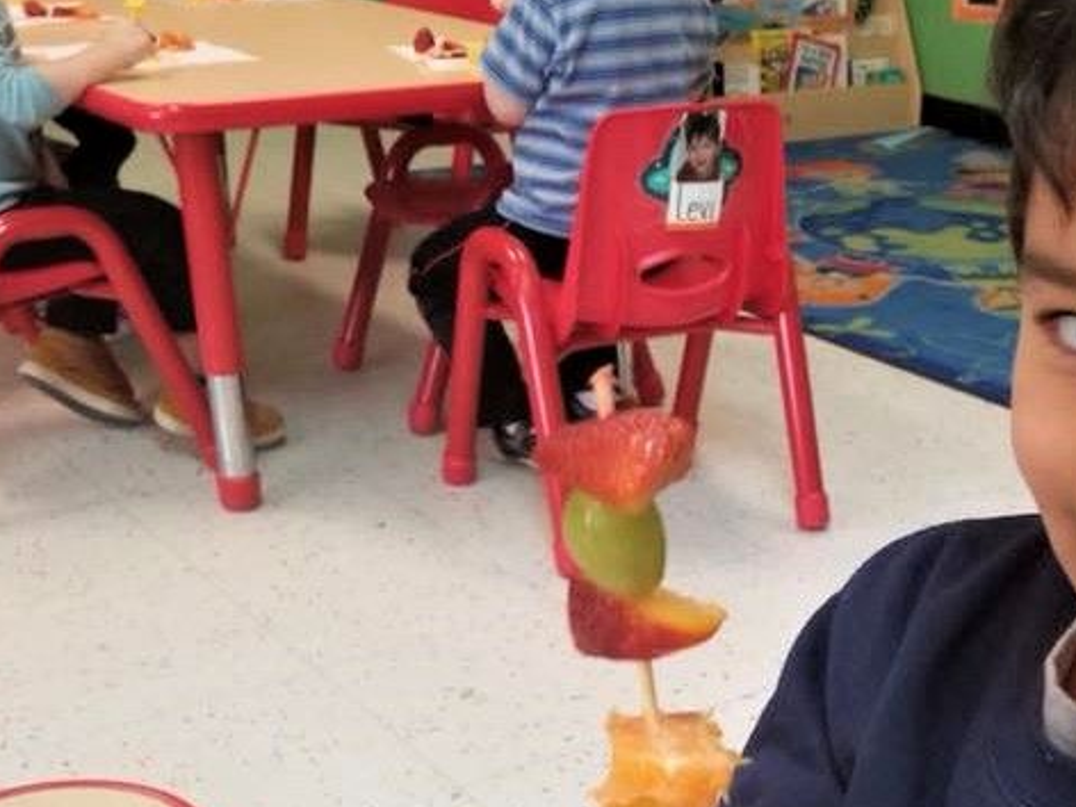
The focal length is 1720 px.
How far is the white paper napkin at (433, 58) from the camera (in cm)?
297.5
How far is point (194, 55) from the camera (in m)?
2.88
